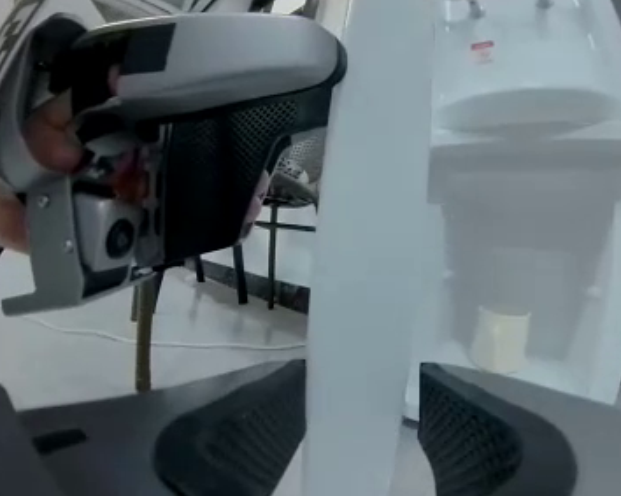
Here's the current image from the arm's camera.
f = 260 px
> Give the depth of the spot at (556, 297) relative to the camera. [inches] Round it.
10
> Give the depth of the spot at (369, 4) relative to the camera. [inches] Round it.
3
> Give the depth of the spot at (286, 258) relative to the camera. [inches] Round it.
41
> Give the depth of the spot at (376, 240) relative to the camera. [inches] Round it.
4
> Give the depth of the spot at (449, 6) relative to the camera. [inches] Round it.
12
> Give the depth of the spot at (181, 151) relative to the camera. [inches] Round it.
5
